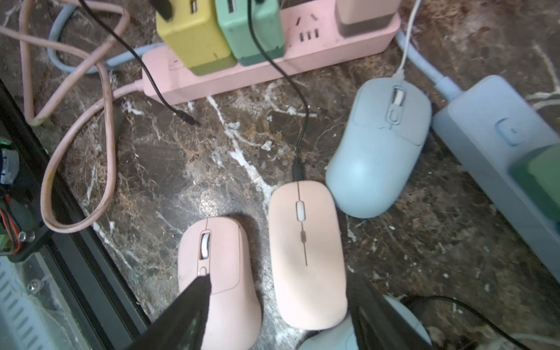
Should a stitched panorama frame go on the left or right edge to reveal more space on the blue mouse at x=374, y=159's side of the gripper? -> right
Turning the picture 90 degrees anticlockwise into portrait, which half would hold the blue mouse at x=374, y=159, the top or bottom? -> top
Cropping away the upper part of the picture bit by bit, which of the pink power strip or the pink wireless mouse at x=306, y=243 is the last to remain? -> the pink wireless mouse
